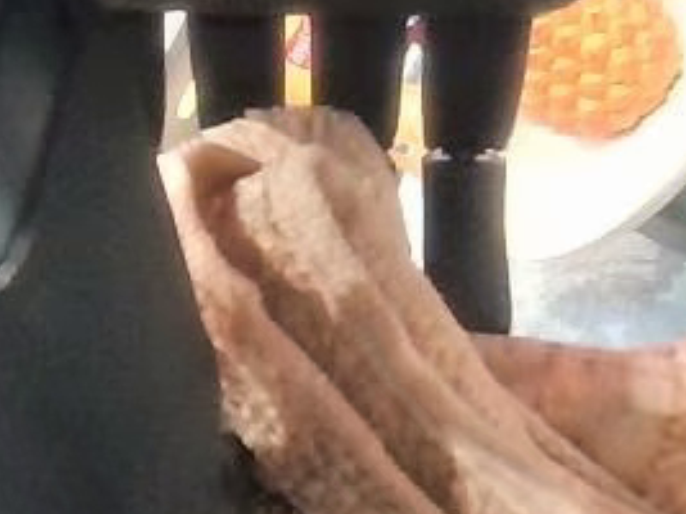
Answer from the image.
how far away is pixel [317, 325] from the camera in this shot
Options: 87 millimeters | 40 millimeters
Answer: 87 millimeters
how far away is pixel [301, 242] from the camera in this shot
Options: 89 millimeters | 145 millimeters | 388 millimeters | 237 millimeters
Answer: 89 millimeters
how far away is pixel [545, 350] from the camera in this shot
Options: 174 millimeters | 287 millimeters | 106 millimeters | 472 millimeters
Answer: 106 millimeters
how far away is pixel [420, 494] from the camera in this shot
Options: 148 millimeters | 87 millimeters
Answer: 87 millimeters
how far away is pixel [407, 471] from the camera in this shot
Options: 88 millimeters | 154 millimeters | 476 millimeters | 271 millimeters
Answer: 88 millimeters
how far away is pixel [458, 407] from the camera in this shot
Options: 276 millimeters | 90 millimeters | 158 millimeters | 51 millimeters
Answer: 90 millimeters
